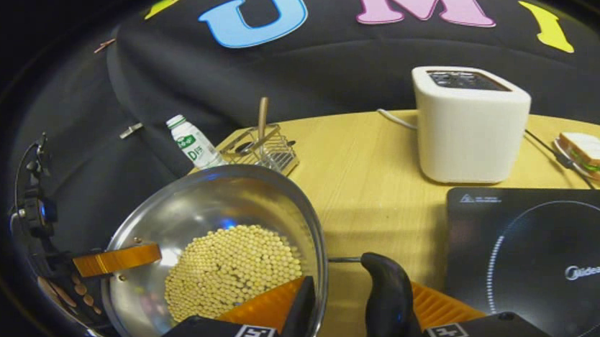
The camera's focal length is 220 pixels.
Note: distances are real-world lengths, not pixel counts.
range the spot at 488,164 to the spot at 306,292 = 10.1 in.
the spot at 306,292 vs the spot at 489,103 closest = The spot at 306,292.
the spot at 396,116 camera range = 19.5 in.
